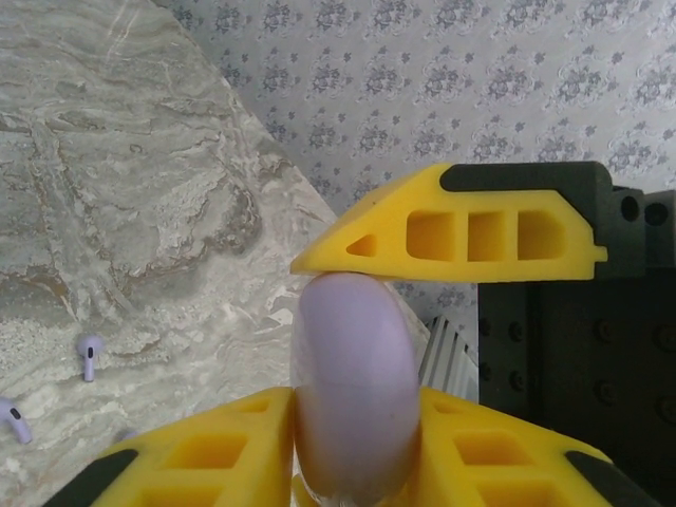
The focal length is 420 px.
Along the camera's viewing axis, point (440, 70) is 57 cm out.
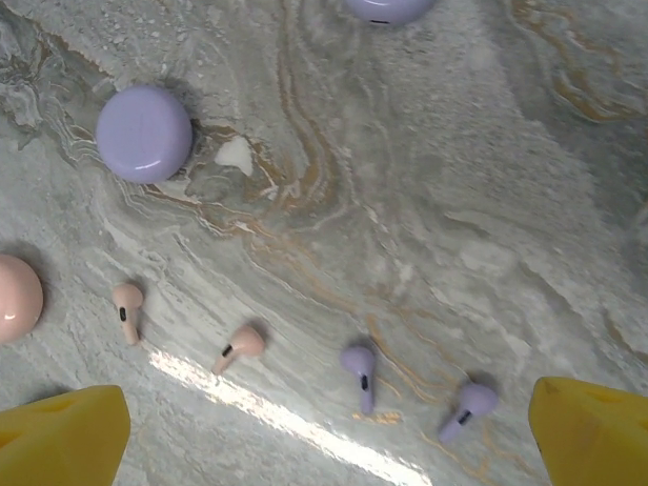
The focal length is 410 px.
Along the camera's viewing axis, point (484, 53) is 19 cm out.
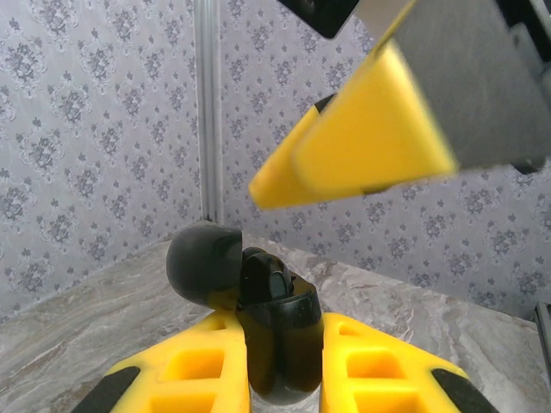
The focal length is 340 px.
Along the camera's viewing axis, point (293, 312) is 7 cm out.
